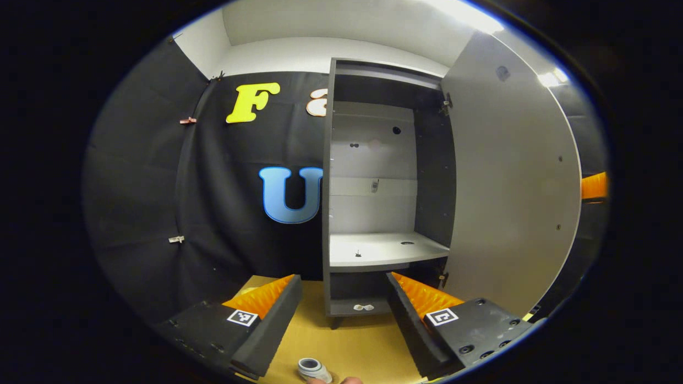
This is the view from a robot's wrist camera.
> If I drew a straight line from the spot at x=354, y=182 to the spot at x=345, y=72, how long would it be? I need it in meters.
Approximately 0.492 meters.
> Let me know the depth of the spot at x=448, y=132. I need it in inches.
I'd estimate 18.9 inches.
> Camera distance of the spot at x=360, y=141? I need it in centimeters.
Approximately 74.4 centimeters.
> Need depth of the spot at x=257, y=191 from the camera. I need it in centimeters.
About 86.1 centimeters from the camera.
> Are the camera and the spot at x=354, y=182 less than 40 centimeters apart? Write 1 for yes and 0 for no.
0
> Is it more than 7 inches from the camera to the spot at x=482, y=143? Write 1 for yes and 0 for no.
1
